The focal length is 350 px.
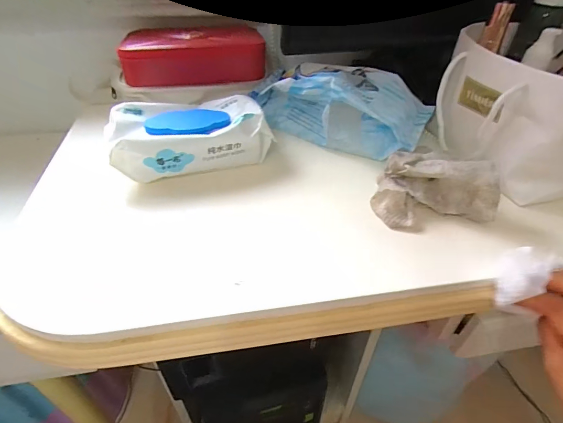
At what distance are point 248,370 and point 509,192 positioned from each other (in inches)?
15.53

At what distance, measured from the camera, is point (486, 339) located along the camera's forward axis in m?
0.39

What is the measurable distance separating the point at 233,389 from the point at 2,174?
1.907ft

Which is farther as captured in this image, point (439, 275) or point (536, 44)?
point (536, 44)

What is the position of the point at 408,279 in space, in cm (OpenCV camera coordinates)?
(10.8, 5.8, 29.7)

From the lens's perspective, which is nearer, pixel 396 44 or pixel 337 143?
pixel 337 143

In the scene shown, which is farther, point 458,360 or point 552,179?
point 458,360

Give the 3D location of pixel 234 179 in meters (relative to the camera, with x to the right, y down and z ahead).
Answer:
(-0.055, -0.037, 0.405)

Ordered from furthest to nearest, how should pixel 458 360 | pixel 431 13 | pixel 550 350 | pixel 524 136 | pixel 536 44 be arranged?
1. pixel 458 360
2. pixel 431 13
3. pixel 536 44
4. pixel 524 136
5. pixel 550 350

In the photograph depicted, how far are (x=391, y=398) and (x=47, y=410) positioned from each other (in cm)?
77.6

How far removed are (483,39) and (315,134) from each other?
0.24m

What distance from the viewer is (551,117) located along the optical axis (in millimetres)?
322

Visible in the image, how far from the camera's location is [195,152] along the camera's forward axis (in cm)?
37.3

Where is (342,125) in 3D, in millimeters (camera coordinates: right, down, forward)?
(75, -106, 429)

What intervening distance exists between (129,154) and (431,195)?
0.31m

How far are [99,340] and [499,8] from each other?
53.5 cm

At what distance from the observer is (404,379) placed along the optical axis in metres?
0.82

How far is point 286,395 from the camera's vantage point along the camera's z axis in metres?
0.51

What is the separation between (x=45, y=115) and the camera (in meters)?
0.73

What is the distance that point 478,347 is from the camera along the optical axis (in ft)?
1.29

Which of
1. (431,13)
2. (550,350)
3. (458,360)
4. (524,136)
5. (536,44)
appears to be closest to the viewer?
(550,350)

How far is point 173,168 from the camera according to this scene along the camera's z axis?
1.228 feet

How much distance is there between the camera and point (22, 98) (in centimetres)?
68.1
